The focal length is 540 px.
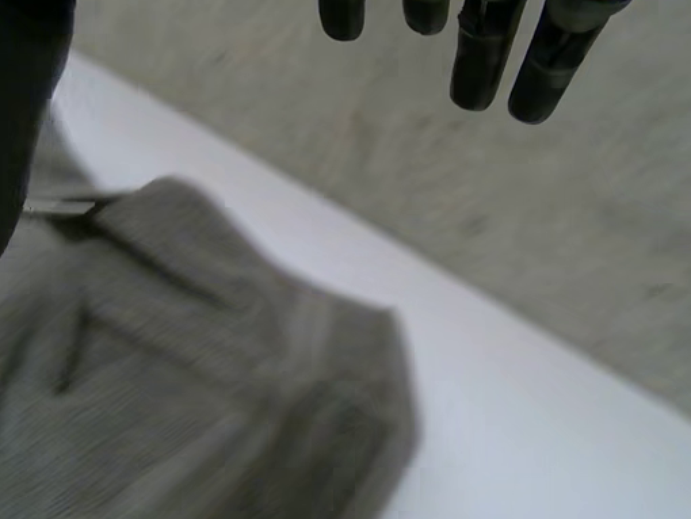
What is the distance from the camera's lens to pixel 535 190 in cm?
62.4

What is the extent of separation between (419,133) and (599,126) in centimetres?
19.5

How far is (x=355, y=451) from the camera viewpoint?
0.312 meters

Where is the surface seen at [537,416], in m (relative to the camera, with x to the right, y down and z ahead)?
(0.166, 0.137, 0.472)

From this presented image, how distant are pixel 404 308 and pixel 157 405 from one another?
313mm

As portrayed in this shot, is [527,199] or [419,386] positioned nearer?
[419,386]

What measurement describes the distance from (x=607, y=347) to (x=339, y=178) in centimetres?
38.4

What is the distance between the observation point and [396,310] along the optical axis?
528mm

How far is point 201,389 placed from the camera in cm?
29.8

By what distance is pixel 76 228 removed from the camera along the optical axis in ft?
1.141

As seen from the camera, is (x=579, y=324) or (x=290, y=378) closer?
(x=290, y=378)

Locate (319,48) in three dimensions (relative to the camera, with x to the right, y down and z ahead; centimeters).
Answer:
(-3.4, -27.0, 68.3)

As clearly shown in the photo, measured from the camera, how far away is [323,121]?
705 millimetres

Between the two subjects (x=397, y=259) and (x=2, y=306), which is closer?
(x=2, y=306)

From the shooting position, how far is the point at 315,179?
73.0 cm

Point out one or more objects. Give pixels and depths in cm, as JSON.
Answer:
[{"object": "towel", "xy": [178, 422], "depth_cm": 27.3}]

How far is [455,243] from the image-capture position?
0.676 m

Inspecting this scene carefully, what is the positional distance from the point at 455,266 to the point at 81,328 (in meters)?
0.485
